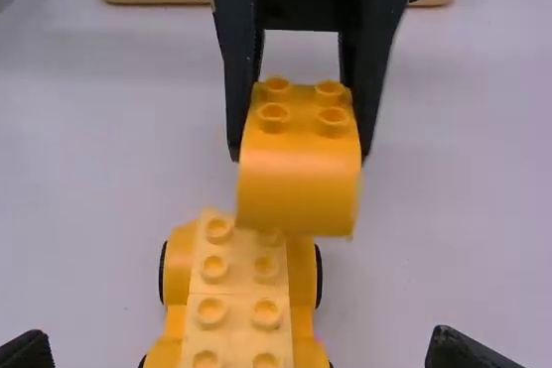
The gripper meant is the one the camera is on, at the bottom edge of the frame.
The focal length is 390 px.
**Question:** How far forward until the jaws are level with the held block near column 299, row 169?
**Answer:** 0.024 m

**Question:** For the held block near column 299, row 169, give the up-or-down offset from the gripper's boresight in the wrist image.
**Answer:** up 0.038 m

**Question:** On which side, left or right, of the fingers is the held block near column 299, row 169?
**Answer:** right

